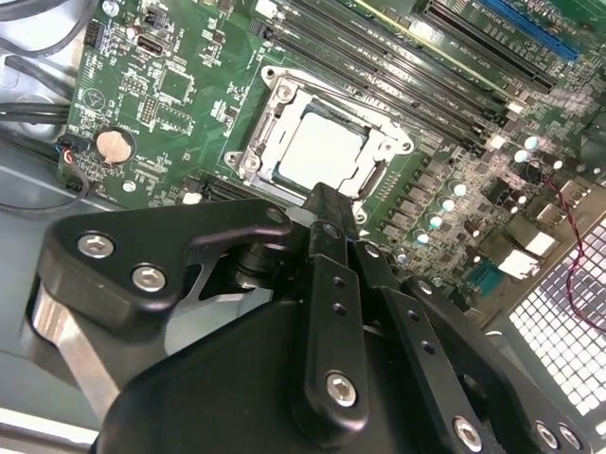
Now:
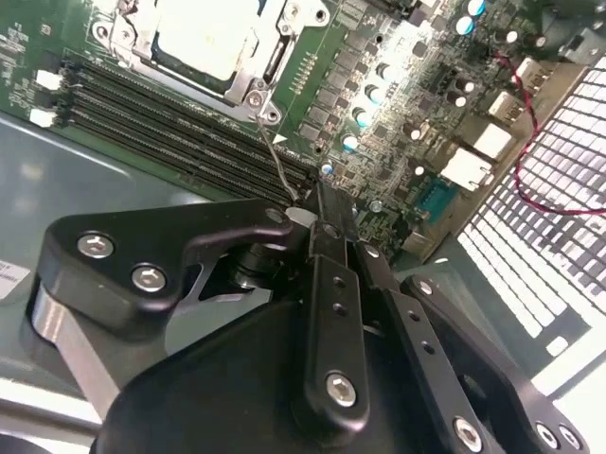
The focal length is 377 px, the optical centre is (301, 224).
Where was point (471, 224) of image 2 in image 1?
[521, 307]
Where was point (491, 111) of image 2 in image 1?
[539, 217]
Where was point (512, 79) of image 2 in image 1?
[557, 195]
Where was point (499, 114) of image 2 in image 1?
[545, 219]
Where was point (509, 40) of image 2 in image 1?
[556, 167]
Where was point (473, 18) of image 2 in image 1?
[528, 151]
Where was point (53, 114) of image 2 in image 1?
hidden
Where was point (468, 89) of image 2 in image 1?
[521, 201]
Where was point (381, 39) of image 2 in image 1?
[452, 161]
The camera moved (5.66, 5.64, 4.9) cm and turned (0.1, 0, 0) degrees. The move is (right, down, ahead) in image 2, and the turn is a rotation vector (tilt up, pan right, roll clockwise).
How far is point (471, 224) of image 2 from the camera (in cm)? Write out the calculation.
Same point in image 1: (521, 307)
Lens distortion: small
Corrected for the turn = (521, 307) rotated by (-0.1, 0, 0) degrees = (521, 308)
Parallax in y = 308 - 224 = 84 px
Pixels from centre = 308 - 224 = 84 px
Depth = (focal length · move down - pixels from centre · move ahead) / parallax = (377 · 5.64 - 84 · 4.9) / 84 = (2126.28 - 411.6) / 84 = 1714.68 / 84 = 20.4 cm
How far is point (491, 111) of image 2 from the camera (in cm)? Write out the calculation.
Same point in image 1: (539, 217)
Lens distortion: small
Corrected for the turn = (539, 217) rotated by (-0.1, 0, 0) degrees = (539, 218)
Parallax in y = 218 - 111 = 107 px
Pixels from centre = 218 - 224 = -6 px
Depth = (focal length · move down - pixels from centre · move ahead) / parallax = (377 · 5.64 - (-6) · 4.9) / 107 = (2126.28 - (-29.4)) / 107 = 2155.68 / 107 = 20.1 cm
